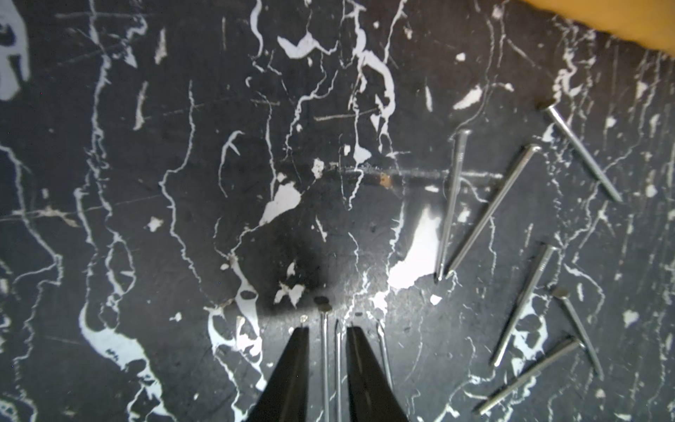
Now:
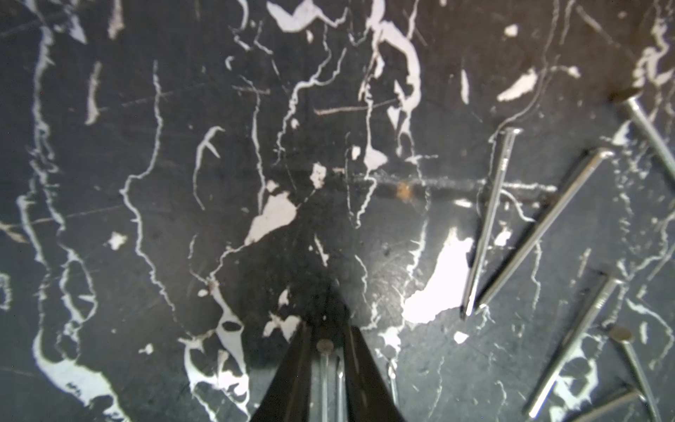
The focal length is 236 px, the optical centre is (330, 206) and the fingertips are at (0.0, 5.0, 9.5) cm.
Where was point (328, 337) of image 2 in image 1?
[328, 302]
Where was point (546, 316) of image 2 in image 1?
[502, 280]
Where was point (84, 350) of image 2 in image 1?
[123, 319]
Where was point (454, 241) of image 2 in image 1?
[426, 219]
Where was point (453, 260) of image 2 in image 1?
[426, 234]
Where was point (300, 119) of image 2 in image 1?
[303, 124]
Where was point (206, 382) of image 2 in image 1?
[226, 345]
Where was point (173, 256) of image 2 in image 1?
[201, 236]
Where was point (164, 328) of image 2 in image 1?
[191, 298]
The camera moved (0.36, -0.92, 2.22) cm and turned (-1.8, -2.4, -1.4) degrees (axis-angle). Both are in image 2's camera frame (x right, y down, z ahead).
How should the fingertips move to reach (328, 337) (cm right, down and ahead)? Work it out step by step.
Same point in image 1: (328, 302)
Lens distortion: small
Without the rotation = (328, 302) rotated by (1.8, 2.4, 1.4) degrees = (336, 294)
Disparity in y = 294 − 337 = -43 px
Pixels from centre = 294 − 206 = 88 px
Depth = (focal length × move down − pixels from centre × move ahead) ÷ disparity = (236 × (-0.92) − 88 × 2.22) ÷ (-43) = (-217.12 − 195.36) ÷ (-43) = -412.48 ÷ (-43) = 9.6 cm
Right of the camera ≈ -0.1 cm
Down from the camera ≈ 5.0 cm
From the fingertips = (right, down, depth) − fingertips = (-0.1, 5.0, 9.6) − (0.0, 5.0, 9.5) = (-0.1, 0.0, 0.1) cm
Between the fingers? yes
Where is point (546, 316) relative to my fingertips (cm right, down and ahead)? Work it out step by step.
Same point in image 1: (502, 280)
Lens distortion: small
Without the rotation = (502, 280) rotated by (1.8, 2.4, 1.4) degrees = (514, 279)
Disparity in y = 279 − 316 = -37 px
Pixels from centre = 279 − 206 = 73 px
Depth = (focal length × move down − pixels from centre × move ahead) ÷ disparity = (236 × (-0.92) − 73 × 2.22) ÷ (-37) = (-217.12 − 162.06) ÷ (-37) = -379.18 ÷ (-37) = 10.2 cm
Right of the camera ≈ 9.4 cm
Down from the camera ≈ 4.5 cm
From the fingertips = (right, down, depth) − fingertips = (9.4, 4.5, 10.2) − (0.0, 5.0, 9.5) = (9.4, -0.5, 0.7) cm
Between the fingers? no
